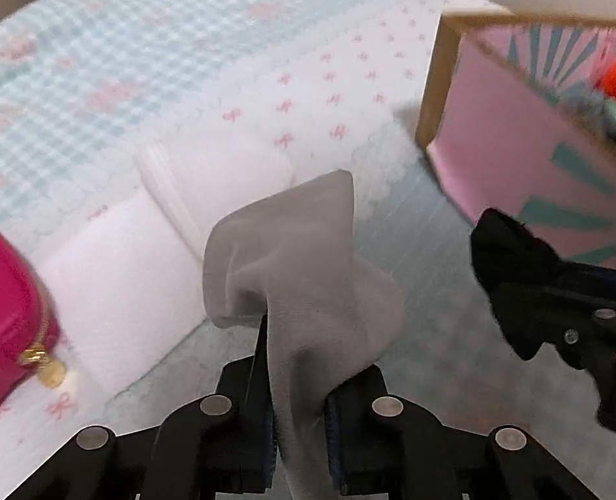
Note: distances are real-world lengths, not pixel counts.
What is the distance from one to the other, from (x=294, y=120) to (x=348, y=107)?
49mm

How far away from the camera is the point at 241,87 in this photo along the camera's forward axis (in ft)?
1.10

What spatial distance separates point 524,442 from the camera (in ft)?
0.21

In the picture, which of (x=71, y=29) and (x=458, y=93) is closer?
(x=458, y=93)

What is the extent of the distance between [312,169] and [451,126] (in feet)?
0.32

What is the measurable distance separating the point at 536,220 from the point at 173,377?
21.0 cm

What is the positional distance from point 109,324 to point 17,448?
91 mm

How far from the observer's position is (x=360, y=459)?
0.07m

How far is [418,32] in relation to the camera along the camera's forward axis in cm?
42.8

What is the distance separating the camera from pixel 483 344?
19.4 centimetres

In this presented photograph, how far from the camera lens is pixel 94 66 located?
1.120ft

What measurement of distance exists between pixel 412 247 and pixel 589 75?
29.8 cm

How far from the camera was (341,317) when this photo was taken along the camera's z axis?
9.6 centimetres

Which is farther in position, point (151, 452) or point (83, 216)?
point (83, 216)

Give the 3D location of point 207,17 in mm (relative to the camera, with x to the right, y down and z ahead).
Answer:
(-118, -273, 406)

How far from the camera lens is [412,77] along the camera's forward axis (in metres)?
0.36

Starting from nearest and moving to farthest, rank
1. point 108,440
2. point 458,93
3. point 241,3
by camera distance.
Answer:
point 108,440
point 458,93
point 241,3

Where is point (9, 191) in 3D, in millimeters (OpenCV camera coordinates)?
(-232, -43, 247)

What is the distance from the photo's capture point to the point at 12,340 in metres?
0.15

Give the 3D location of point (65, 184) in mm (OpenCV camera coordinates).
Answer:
(-178, -47, 254)

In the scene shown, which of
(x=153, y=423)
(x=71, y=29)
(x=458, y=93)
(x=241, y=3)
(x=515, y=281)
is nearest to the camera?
(x=515, y=281)

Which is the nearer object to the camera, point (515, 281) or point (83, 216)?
point (515, 281)

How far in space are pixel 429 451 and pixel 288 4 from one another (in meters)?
0.52
